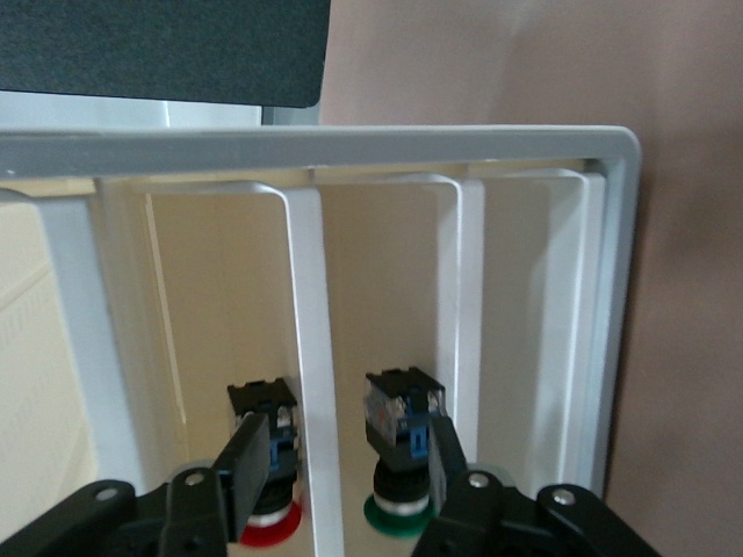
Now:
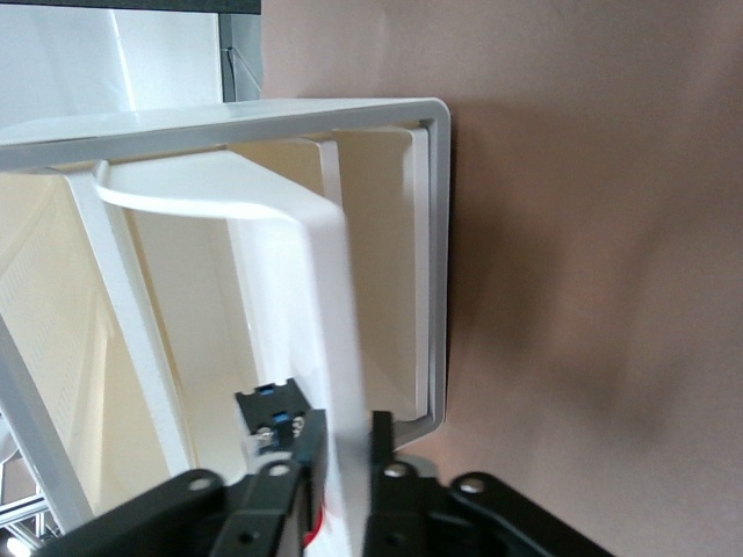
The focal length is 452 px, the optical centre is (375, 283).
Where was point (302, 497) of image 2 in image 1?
on the gripper
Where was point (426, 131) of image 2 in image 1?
[603, 178]
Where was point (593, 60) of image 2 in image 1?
out of view
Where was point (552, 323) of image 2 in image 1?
out of view
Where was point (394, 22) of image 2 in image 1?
[527, 48]
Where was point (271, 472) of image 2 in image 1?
on the gripper
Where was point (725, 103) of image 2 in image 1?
out of view
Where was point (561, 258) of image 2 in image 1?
out of view
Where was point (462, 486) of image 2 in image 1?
on the gripper
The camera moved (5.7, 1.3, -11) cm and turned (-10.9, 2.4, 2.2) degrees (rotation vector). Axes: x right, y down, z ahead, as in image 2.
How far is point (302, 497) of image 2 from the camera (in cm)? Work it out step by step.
Match in image 1: it moves with the camera, so can't triangulate
Estimated depth ≈ 11.6 cm
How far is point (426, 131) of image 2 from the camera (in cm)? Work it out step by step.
Match in image 1: (603, 178)
Lens distortion: small
With the camera's turn undone = (603, 178) rotated by (10.9, -2.4, -2.2) degrees = (588, 76)
Disparity in x = 588 - 426 = 162 px
Pixels from centre = 588 - 375 = 213 px
Depth = (focal length · move right - pixels from centre · move ahead) / disparity = (452 · 5.7 - 213 · (-11)) / 162 = (2576.4 - (-2343)) / 162 = 4919.4 / 162 = 30.4 cm
